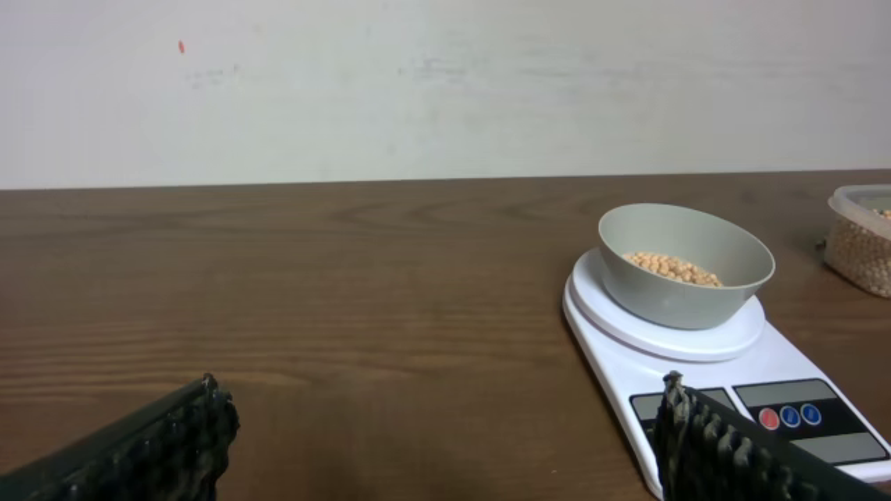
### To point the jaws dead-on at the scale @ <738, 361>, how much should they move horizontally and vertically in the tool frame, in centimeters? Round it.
20 centimeters to the right and 13 centimeters down

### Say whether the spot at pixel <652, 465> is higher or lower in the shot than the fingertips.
Lower

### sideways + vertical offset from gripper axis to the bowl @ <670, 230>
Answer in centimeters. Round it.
19 centimeters to the right and 8 centimeters down

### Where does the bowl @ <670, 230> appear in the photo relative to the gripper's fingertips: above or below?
Above

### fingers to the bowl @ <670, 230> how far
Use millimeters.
Approx. 341 millimeters

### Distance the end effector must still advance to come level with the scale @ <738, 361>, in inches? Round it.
Approx. 7 inches

